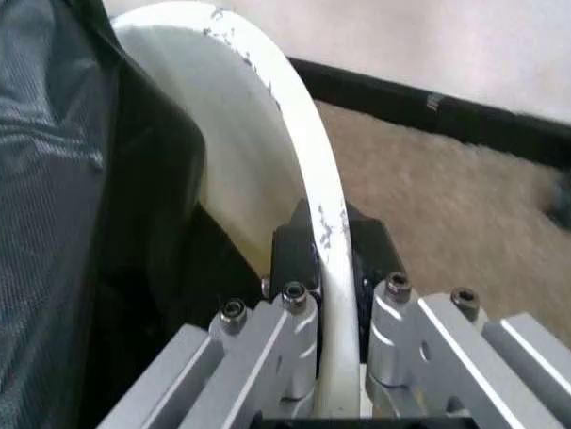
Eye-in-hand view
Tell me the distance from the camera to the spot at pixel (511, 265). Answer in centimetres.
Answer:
33.2
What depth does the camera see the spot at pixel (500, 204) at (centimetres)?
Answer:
35.5
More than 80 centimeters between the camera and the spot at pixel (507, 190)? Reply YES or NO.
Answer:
NO
